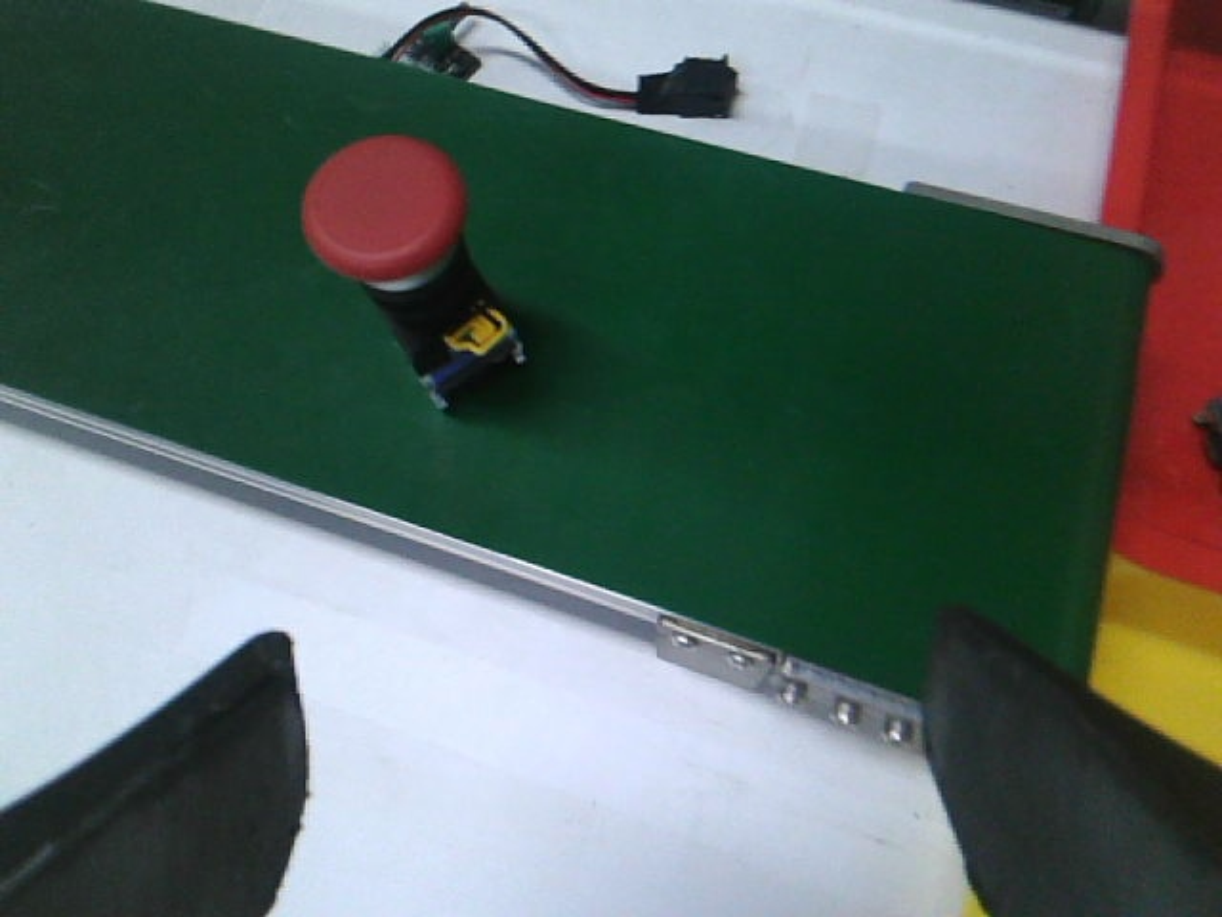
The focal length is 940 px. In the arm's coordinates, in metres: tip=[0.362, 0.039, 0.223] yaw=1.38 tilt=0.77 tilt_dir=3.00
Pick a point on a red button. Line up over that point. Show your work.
Red button: at (390, 207)
Going straight down, the gripper lands at: (657, 789)
Offset right in the image ~ -0.056 m
Offset up in the image ~ 0.119 m
Image right, in the arm's axes = (cos(yaw), sin(yaw)) = (cos(1.38), sin(1.38)) = (0.190, 0.982)
Image up, in the arm's axes = (-sin(yaw), cos(yaw)) = (-0.982, 0.190)
Move = offset right * image right + offset up * image up = -0.056 * (0.190, 0.982) + 0.119 * (-0.982, 0.190) = (-0.127, -0.032) m
Goal = tip + move = (0.362, 0.039) + (-0.127, -0.032) = (0.235, 0.007) m
Distance to move = sqrt((-0.127)**2 + (-0.032)**2) = 0.131 m
Lined up to begin with (within 0.02 m)? 0.131 >= 0.02, so no
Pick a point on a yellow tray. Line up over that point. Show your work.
Yellow tray: at (1161, 661)
Going straight down, the gripper lands at: (657, 789)
Offset right in the image ~ 0.163 m
Offset up in the image ~ 0.036 m
Image right, in the arm's axes = (cos(yaw), sin(yaw)) = (cos(1.38), sin(1.38)) = (0.190, 0.982)
Image up, in the arm's axes = (-sin(yaw), cos(yaw)) = (-0.982, 0.190)
Move = offset right * image right + offset up * image up = 0.163 * (0.190, 0.982) + 0.036 * (-0.982, 0.190) = (-0.004, 0.167) m
Goal = tip + move = (0.362, 0.039) + (-0.004, 0.167) = (0.358, 0.206) m
Distance to move = sqrt((-0.004)**2 + 0.167**2) = 0.167 m
Lined up to begin with (within 0.02 m)? 0.167 >= 0.02, so no
